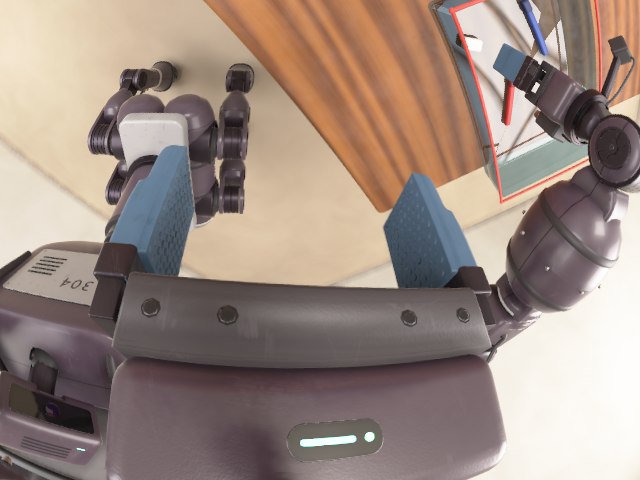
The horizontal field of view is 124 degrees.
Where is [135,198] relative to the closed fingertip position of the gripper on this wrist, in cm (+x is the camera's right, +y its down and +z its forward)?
(-5.0, 0.9, -4.7)

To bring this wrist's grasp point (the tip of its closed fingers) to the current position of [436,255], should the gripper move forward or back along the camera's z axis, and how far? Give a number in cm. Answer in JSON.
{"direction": "back", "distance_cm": 2.6}

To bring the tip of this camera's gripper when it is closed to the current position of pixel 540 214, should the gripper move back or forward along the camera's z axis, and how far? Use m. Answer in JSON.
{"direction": "forward", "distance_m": 0.118}

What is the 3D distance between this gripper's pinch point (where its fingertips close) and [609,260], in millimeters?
303

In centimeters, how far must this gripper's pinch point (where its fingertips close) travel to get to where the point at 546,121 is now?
32.4

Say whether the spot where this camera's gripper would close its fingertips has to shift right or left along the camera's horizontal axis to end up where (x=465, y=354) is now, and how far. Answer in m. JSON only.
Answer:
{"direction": "right", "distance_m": 0.049}

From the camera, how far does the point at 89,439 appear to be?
213mm

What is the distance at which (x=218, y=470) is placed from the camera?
0.130ft

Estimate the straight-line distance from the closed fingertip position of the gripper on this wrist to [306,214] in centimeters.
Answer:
165.3

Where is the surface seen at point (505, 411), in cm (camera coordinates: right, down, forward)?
(105.3, 97.3, 125.6)

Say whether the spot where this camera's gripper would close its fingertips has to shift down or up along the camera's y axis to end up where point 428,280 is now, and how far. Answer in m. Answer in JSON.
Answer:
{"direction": "down", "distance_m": 0.038}

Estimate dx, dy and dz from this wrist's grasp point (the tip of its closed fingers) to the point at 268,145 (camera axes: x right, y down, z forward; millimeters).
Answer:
(-240, -435, 1244)

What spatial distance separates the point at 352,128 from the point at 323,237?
1.44 m

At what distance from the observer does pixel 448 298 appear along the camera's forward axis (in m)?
0.08

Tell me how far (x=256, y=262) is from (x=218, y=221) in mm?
490

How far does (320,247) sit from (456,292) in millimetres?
1965

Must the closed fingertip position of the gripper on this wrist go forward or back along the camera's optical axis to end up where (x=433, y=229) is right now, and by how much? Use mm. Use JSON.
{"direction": "back", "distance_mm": 23}

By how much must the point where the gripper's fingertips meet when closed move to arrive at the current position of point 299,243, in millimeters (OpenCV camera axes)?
(-128, 46, 1860)

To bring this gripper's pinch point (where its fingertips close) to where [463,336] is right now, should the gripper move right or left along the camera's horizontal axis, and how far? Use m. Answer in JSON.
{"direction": "right", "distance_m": 0.048}

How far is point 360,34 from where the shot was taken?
1.273ft
